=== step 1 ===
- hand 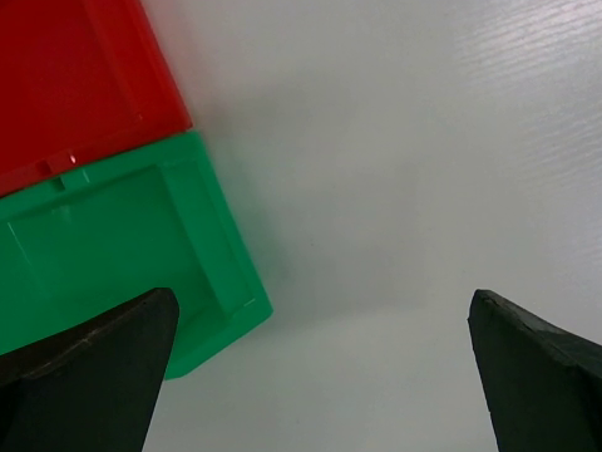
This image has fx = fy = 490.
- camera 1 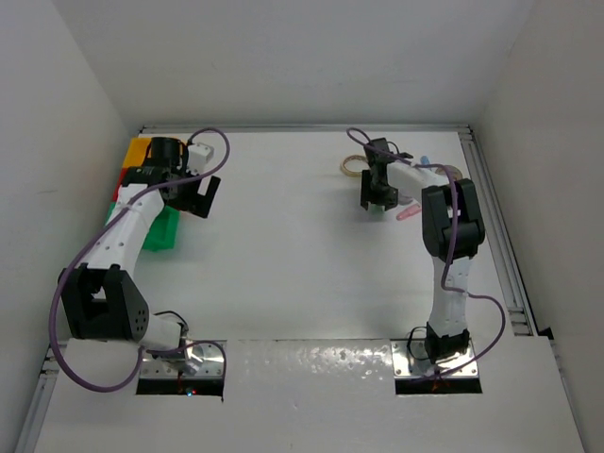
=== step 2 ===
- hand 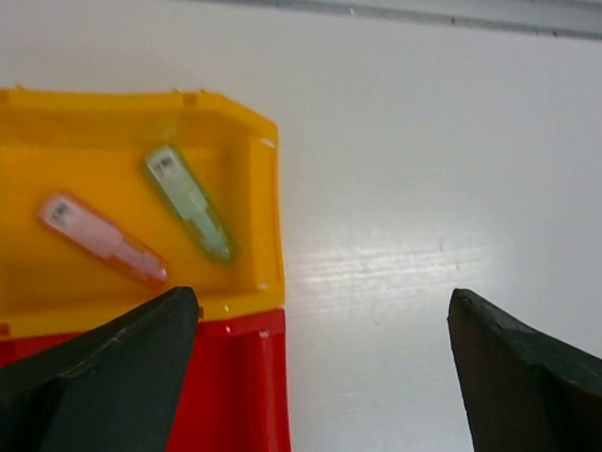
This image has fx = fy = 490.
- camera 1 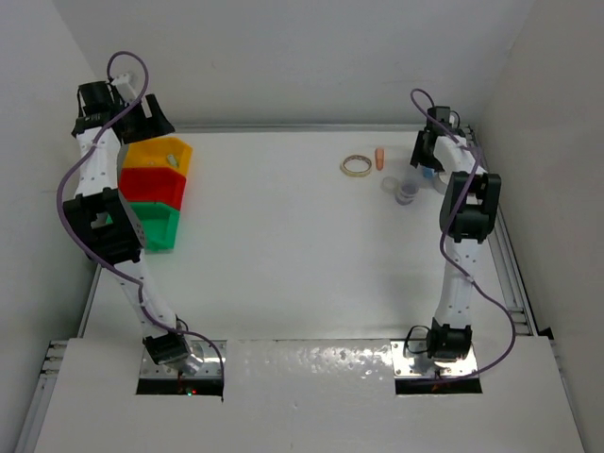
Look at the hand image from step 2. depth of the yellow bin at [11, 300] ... 307 mm
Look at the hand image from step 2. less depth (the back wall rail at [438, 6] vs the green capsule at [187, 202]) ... The green capsule
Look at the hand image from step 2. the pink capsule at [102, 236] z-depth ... 307 mm
